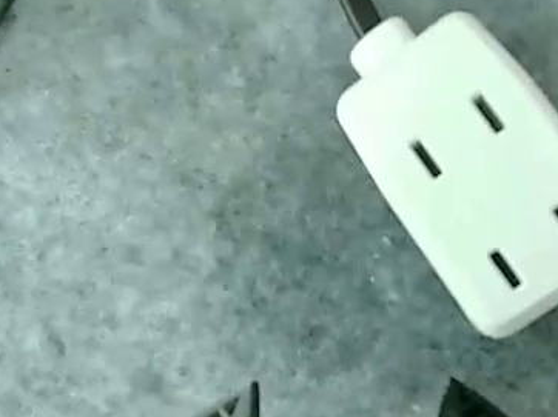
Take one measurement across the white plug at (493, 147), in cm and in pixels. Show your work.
Actual size ≈ 2.9 cm
Edge pixels: (397, 214), (552, 107)
Size in the image = √((552 - 397)² + (214 - 107)²) = 188 px
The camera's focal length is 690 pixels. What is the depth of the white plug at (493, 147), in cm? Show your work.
Distance = focal length × actual size / size in the image = 690 × 2.9 / 188 = 10.6 cm
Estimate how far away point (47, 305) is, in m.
0.15
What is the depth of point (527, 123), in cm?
11.0
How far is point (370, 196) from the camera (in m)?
0.14
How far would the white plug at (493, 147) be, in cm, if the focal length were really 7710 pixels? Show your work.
Distance = focal length × actual size / size in the image = 7710 × 2.9 / 188 = 118.9 cm
